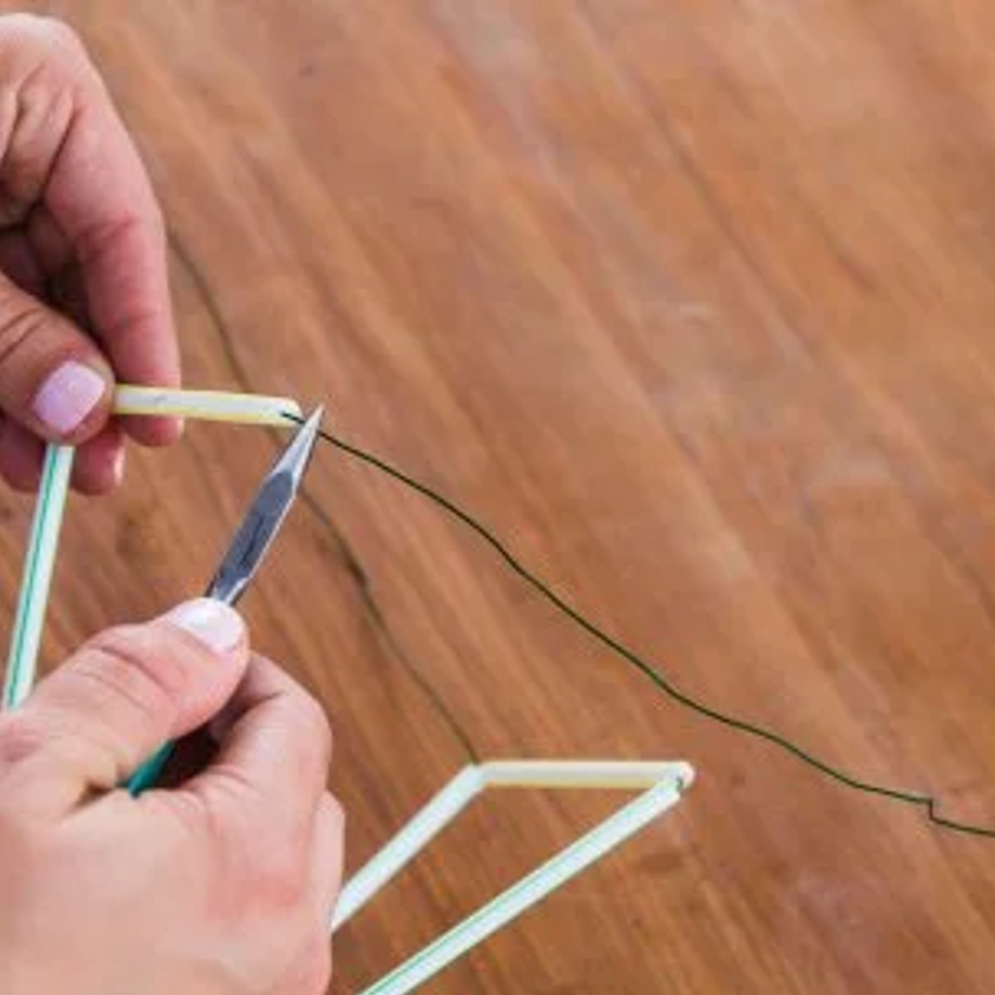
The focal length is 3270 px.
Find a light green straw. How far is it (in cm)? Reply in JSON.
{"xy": [37, 579], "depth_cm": 63.7}
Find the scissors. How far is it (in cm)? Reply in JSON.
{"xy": [247, 550], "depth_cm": 63.3}
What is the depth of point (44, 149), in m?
0.680
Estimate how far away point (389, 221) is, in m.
0.761
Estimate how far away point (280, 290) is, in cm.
75.0
